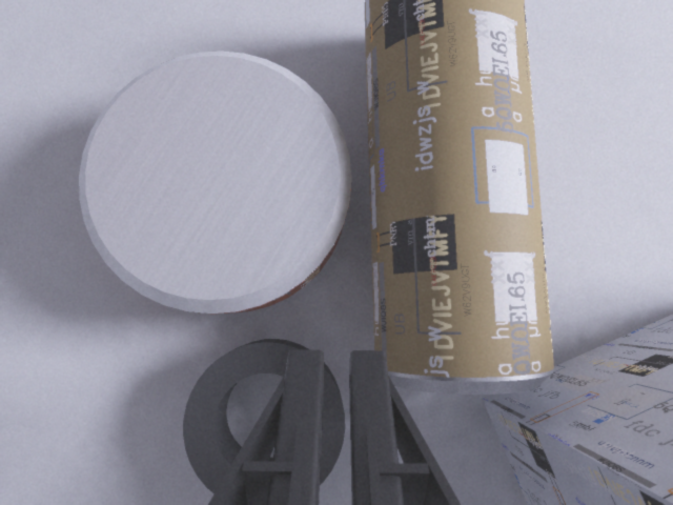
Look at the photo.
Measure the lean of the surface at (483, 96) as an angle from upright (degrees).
84
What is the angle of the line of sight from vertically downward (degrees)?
8
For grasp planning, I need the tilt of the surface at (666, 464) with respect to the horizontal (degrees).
90
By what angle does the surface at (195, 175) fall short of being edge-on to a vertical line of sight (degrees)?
90
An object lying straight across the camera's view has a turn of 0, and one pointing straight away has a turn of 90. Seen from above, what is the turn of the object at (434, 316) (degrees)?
89
